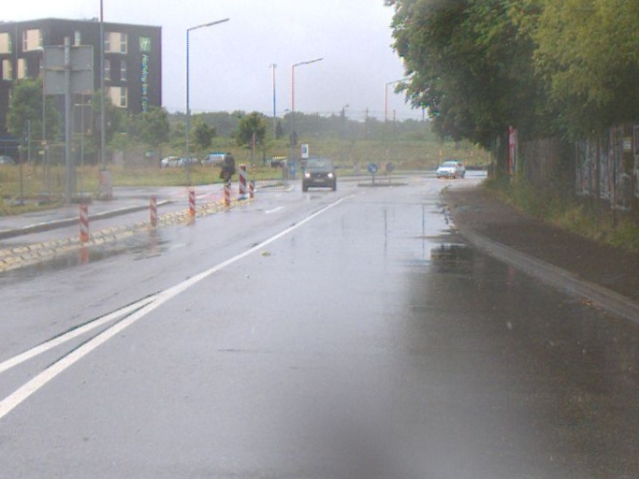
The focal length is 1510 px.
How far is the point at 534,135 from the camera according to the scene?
47798 mm

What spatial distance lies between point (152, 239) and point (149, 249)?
28 centimetres

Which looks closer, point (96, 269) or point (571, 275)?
point (571, 275)

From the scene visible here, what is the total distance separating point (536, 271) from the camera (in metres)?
21.6

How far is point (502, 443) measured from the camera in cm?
837

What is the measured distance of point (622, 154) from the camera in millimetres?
27807

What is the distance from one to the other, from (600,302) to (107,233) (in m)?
15.0

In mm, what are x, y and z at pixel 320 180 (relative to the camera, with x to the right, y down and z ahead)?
(31, -2779, 74024)

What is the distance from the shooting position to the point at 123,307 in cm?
1543

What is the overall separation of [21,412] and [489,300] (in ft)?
199

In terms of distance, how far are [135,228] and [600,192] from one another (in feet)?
33.0

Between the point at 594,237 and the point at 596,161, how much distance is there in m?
5.32

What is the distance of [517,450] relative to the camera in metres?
8.07

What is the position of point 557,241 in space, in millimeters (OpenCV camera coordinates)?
(4047, 33, 25689)

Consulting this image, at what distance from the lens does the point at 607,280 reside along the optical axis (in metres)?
18.2

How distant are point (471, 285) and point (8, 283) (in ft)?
159

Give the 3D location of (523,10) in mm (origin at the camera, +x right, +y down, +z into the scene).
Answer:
(3048, -3254, 22401)

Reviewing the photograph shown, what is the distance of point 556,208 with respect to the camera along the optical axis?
33255mm

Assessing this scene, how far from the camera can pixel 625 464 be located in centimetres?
772
